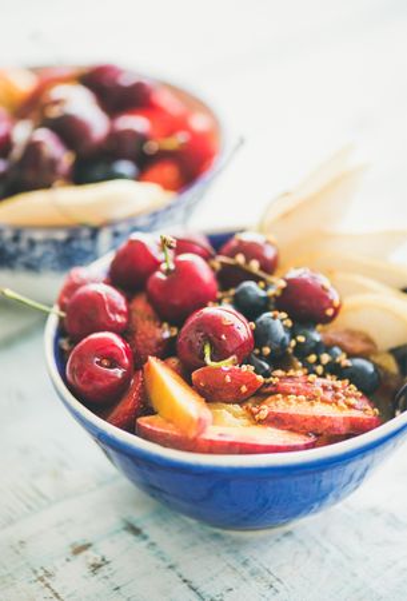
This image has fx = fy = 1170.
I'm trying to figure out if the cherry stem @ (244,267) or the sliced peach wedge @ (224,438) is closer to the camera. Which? the sliced peach wedge
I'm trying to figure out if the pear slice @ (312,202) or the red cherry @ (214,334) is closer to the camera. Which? the red cherry
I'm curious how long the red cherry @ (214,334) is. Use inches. Estimated 1.0 inches.
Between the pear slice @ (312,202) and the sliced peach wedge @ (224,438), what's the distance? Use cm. Straight line: 11.7 centimeters.
